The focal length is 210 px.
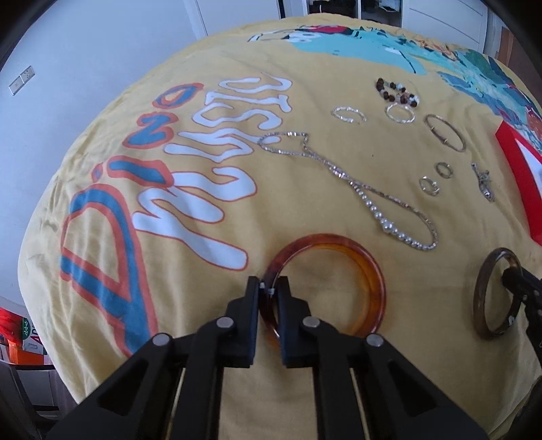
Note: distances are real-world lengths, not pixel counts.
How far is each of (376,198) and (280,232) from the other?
0.079 metres

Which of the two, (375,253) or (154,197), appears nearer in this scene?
(375,253)

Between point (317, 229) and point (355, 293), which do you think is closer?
point (355, 293)

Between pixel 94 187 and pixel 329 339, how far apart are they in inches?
11.88

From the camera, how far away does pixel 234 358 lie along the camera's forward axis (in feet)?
0.214

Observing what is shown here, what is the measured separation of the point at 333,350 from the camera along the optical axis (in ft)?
0.203

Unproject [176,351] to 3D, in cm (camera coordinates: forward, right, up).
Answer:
(6.4, -3.5, -4.8)

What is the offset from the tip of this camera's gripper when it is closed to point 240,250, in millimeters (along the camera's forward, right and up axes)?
(3, -18, 20)

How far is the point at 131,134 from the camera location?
0.240 m

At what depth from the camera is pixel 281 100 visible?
21.9 centimetres

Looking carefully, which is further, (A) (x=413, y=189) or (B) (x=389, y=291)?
(A) (x=413, y=189)

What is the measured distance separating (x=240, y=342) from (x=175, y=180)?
5.74 inches

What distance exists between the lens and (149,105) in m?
0.284

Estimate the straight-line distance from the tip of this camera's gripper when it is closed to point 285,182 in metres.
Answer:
0.075

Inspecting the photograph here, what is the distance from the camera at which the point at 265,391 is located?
93 mm

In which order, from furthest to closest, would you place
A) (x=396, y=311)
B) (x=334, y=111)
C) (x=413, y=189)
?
(x=334, y=111)
(x=413, y=189)
(x=396, y=311)

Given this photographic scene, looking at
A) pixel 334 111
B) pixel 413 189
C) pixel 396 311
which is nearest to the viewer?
pixel 396 311

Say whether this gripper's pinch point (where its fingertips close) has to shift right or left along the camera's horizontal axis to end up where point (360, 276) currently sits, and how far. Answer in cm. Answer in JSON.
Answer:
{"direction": "right", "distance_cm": 5.8}

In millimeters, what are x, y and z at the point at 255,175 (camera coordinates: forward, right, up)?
(160, -10, 42)

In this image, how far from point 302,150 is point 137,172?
0.168 meters

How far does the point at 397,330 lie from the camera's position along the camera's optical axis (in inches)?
3.88

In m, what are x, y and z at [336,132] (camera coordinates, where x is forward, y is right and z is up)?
(0.183, 0.067, 0.095)

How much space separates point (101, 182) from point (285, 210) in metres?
0.237

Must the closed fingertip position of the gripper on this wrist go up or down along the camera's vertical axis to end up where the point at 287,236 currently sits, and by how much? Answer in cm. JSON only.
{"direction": "up", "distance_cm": 2.9}

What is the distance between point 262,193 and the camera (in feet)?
0.497

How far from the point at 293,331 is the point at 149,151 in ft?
0.755

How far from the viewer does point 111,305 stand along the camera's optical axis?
123 mm
